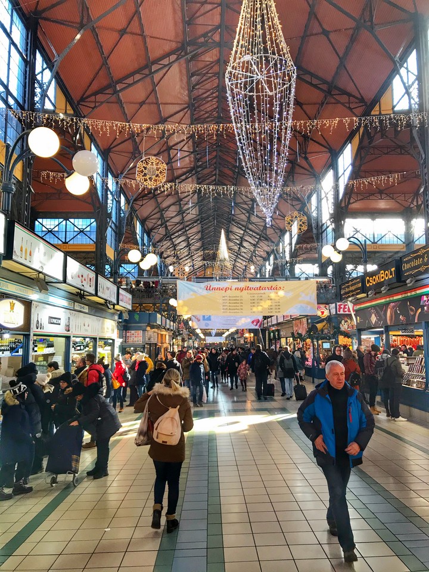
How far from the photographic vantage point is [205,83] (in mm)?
17547

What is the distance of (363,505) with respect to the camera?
4453 mm

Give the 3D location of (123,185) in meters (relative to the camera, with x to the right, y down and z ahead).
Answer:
(-4.74, -5.20, 21.62)

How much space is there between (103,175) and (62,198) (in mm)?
2909

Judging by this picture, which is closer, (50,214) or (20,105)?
(20,105)

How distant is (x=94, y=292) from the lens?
1180cm

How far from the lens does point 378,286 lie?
1184 cm

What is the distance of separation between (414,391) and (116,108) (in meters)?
13.9

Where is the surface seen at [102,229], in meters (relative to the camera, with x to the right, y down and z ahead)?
(-4.58, -2.33, 17.12)

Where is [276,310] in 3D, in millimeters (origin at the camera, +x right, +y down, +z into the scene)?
(1575, 626, 10562)

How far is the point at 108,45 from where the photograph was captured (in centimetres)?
1323

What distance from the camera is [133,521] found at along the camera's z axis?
13.8 feet

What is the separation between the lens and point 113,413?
5742 millimetres

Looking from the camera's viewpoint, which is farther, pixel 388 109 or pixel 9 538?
pixel 388 109

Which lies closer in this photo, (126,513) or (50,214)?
(126,513)

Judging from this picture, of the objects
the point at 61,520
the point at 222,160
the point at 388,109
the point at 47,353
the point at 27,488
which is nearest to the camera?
the point at 61,520

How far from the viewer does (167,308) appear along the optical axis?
27.1 meters

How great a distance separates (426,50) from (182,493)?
13950mm

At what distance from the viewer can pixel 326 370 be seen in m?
3.73

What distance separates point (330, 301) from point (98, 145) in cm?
1292

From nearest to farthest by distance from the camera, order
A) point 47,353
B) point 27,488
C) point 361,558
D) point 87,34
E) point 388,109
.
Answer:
point 361,558 → point 27,488 → point 47,353 → point 87,34 → point 388,109

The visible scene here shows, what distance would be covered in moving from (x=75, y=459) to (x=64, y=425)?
0.45 m

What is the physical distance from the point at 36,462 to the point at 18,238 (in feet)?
11.5
